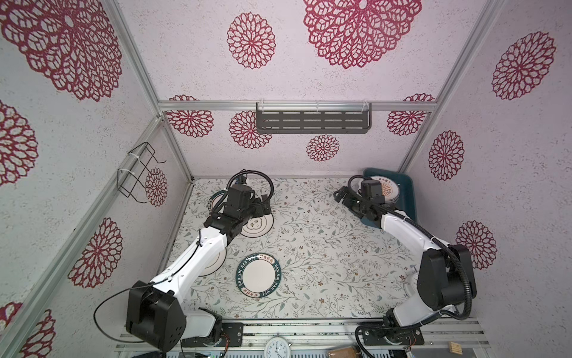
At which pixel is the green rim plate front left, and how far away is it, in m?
(258, 268), 0.907 m
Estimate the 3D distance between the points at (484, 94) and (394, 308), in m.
0.776
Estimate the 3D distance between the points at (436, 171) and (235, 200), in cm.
92.1
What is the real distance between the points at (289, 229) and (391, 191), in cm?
56.8
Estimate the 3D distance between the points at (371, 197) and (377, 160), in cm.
60.1
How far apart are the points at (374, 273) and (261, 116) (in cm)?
80.2
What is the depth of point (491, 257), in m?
0.735
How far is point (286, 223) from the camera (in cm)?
105.5
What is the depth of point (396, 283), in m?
0.870
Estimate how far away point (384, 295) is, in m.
0.844
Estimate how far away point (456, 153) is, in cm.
88.2
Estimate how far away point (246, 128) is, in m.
1.059
